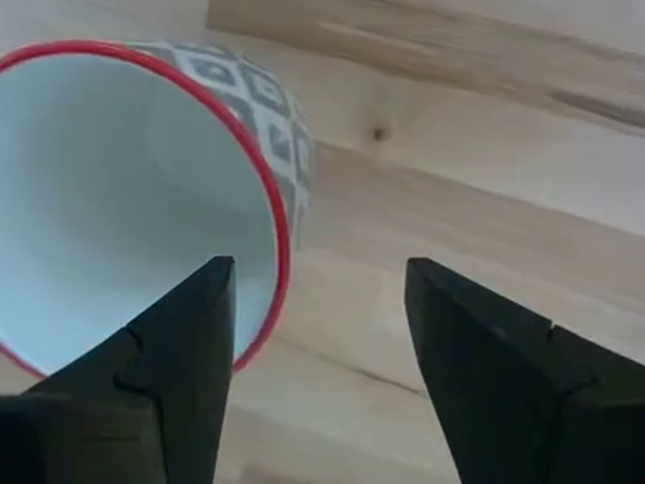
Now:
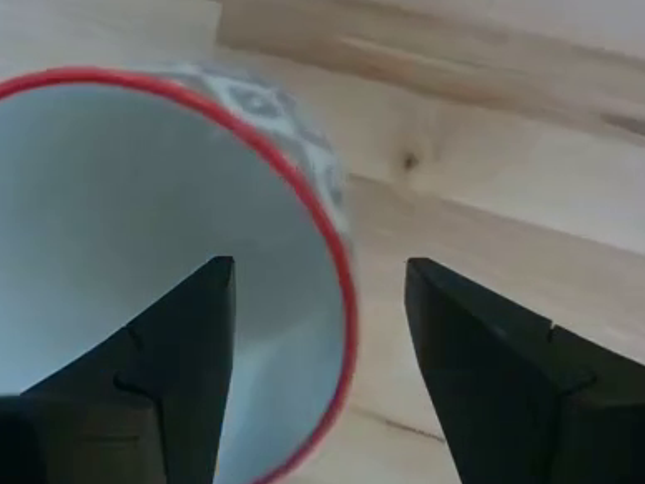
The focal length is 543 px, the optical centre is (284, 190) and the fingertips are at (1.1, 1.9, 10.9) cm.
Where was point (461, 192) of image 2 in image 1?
[426, 162]
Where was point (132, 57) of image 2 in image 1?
[126, 36]
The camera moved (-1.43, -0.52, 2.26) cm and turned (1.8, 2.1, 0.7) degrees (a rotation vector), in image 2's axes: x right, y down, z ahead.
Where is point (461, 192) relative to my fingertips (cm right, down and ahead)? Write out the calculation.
Match in image 1: (426, 162)
Lens distortion: small
With the camera's turn undone = (426, 162) rotated by (-1.8, -2.1, -0.7) degrees = (405, 178)
Parallax in x = 405 - 461 = -56 px
Pixels from centre = 405 - 284 = 121 px
Depth = (focal length * move right - pixels from centre * move ahead) / parallax = (543 * (-1.43) - 121 * 2.26) / (-56) = (-776.49 - 273.46) / (-56) = -1049.95 / (-56) = 18.7 cm
Right of the camera = (x - centre x) * depth / focal length = (461 - 284) * 18.7 / 543 = 6.1 cm
Down from the camera = (y - centre y) * depth / focal length = (192 - 190) * 18.7 / 543 = 0.1 cm
From the fingertips = (right, down, depth) - fingertips = (6.1, 0.1, 18.7) - (1.1, 1.9, 10.9) = (5.0, -1.8, 7.8) cm
If I closed now, would that point be between the fingertips? no
